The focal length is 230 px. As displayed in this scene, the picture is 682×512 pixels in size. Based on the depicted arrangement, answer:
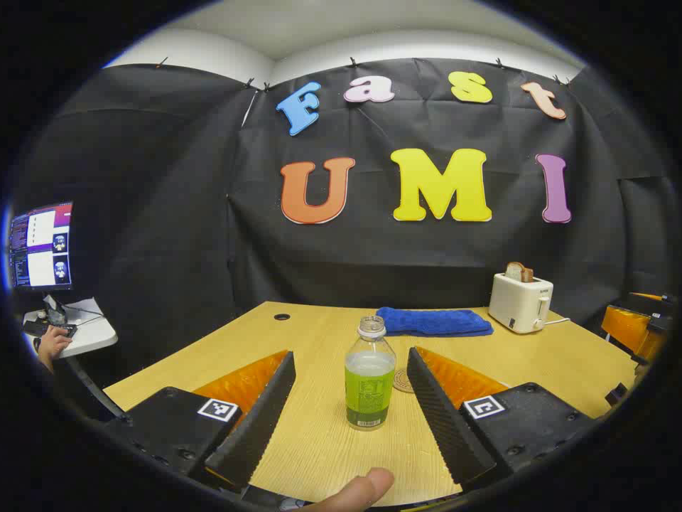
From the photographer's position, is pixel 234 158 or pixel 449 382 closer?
pixel 449 382

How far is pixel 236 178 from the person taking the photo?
32.65 inches

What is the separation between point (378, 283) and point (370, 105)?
2.544 feet

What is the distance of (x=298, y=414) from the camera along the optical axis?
10.03 inches

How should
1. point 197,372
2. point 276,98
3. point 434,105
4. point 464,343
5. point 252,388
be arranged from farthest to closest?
point 276,98 > point 434,105 > point 464,343 > point 197,372 > point 252,388

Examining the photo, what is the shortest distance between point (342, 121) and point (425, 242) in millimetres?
618

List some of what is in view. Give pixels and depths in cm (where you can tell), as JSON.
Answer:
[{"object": "white toaster", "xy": [519, 302], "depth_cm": 45.0}, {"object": "wooden table", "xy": [533, 363]}, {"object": "uncapped clear water bottle", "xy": [369, 380]}, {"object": "round woven coaster", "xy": [403, 382]}, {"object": "monitor", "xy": [41, 245]}, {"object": "folded blue towel", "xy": [434, 321], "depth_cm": 55.9}]

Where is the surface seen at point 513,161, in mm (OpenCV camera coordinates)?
(605, -387, 554)

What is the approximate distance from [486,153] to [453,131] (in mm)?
146

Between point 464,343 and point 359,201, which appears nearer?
point 464,343

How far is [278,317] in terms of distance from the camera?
672 mm

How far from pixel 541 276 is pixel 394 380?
0.678 meters

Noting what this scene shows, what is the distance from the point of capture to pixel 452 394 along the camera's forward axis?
0.265 feet

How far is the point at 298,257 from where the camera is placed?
79.5 cm

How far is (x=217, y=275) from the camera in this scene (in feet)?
2.641

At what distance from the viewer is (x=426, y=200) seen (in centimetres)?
67.0

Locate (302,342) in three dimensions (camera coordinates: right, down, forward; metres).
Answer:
(-0.097, 0.241, 0.512)

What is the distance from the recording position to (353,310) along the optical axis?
746mm
